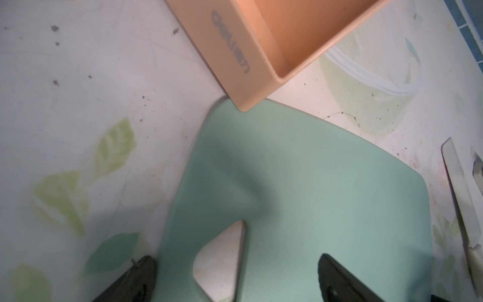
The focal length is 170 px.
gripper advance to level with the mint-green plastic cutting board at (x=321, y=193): 56 millimeters
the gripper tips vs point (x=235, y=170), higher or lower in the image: lower
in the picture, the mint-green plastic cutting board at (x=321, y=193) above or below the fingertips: above
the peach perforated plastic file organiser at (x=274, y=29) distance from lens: 125 millimeters
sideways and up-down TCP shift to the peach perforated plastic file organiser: 27 millimeters to the right, 110 millimeters up
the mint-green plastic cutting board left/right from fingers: 73 millimeters to the right
